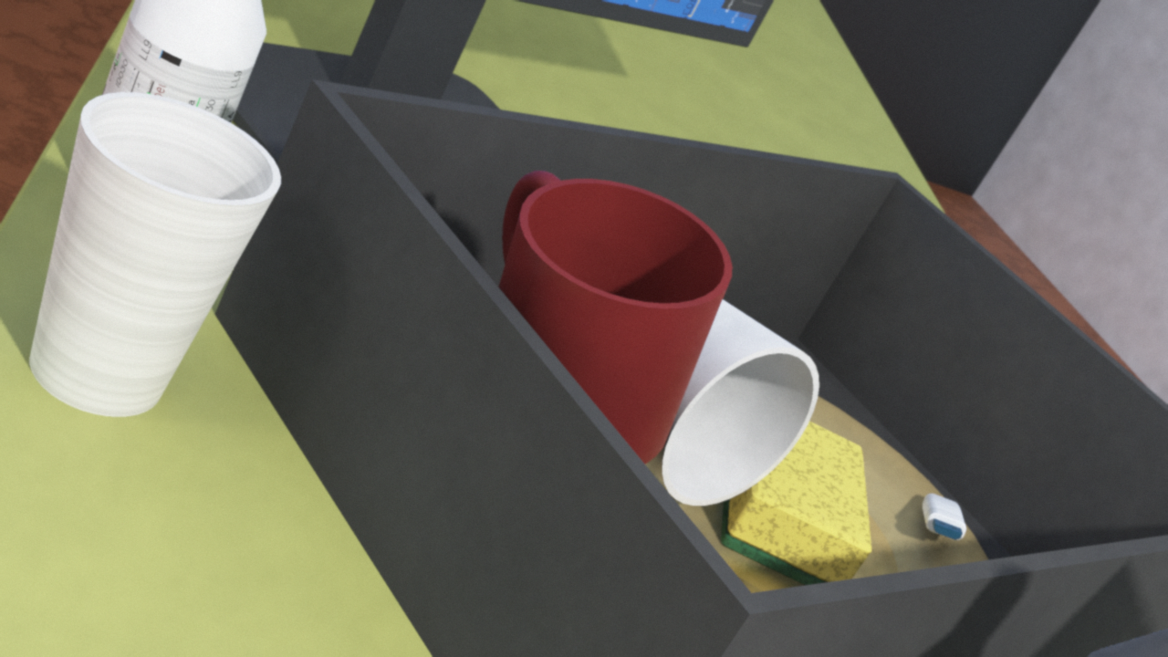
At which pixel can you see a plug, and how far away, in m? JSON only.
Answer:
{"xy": [943, 516], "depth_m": 0.759}

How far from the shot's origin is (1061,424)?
0.809m

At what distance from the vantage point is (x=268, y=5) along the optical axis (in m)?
1.006

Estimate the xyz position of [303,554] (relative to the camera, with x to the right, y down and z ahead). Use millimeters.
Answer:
(-104, 84, 572)

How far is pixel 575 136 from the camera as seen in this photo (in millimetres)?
719

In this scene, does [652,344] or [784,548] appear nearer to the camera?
[652,344]

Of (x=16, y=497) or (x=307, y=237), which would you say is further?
(x=307, y=237)

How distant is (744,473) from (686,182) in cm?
16.9

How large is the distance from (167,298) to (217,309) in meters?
0.119

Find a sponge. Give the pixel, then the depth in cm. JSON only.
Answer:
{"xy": [805, 512], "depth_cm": 68.7}

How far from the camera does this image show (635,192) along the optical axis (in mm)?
599

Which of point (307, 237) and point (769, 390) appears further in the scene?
point (769, 390)

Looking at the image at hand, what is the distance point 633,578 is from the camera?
48.4 centimetres

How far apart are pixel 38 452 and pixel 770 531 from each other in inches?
12.34

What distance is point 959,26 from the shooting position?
3.929 m

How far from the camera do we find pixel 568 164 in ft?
2.391

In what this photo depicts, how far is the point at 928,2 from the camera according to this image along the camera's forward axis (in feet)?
12.666

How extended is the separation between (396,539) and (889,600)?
0.185m

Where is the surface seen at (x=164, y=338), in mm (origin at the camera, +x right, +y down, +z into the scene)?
(-155, 4, 571)
